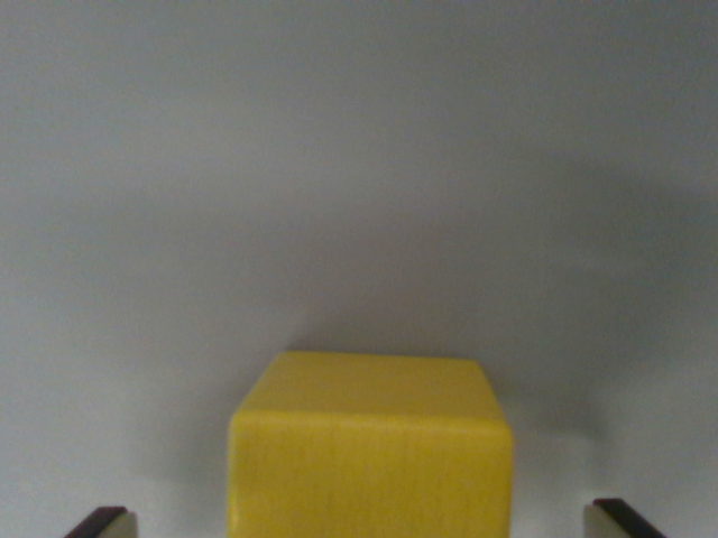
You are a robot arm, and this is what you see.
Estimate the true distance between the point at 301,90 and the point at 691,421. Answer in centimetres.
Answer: approx. 10.4cm
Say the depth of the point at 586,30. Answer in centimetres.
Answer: approx. 13.3cm
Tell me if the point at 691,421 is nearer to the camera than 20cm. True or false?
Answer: true
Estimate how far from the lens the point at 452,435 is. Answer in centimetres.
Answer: approx. 10.2cm
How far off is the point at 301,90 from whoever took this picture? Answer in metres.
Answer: approx. 0.137m
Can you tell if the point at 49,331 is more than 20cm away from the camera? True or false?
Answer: false
